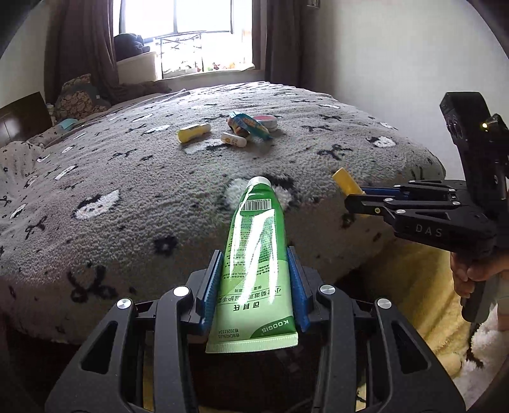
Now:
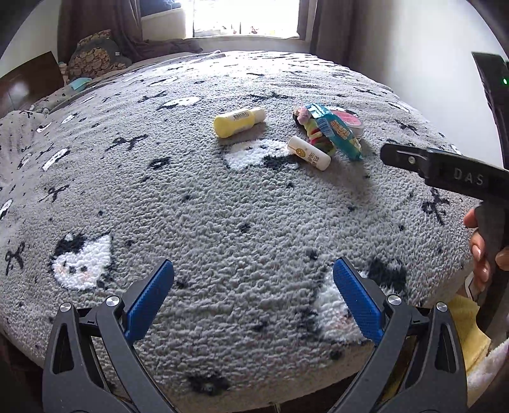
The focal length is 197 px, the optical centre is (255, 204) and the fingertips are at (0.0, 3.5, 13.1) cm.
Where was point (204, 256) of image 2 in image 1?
[170, 185]
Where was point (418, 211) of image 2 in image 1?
[312, 155]
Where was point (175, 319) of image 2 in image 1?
[152, 210]
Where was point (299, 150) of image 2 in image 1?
[227, 139]
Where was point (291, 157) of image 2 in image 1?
[223, 144]
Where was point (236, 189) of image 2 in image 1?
[189, 160]
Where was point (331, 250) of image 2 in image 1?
[236, 173]
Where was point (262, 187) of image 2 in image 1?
[203, 158]
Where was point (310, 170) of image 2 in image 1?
[234, 148]
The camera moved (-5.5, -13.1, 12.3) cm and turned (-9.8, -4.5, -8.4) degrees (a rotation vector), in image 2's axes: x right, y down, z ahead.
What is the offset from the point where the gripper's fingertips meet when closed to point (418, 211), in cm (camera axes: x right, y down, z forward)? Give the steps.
Match in image 1: (312, 155)
Lens distortion: too large to triangulate
Depth ≈ 17.4 cm
Right of the camera ≈ 19.5 cm
Down from the camera ≈ 0.9 cm
From the fingertips = (right, down, depth) − fingertips = (19.5, 0.9, 17.4) − (0.0, 3.5, 13.1) = (19.5, -2.6, 4.3) cm
Between the fingers? no
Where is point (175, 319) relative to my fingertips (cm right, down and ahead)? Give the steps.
Match in image 1: (152, 210)
Lens distortion: too large to triangulate
Depth ≈ 11.2 cm
Right of the camera ≈ -5.6 cm
Down from the camera ≈ 8.1 cm
From the fingertips = (right, down, depth) − fingertips = (-5.6, 8.1, 11.2) − (0.0, 3.5, 13.1) = (-5.6, 4.6, -1.9) cm
Between the fingers? no
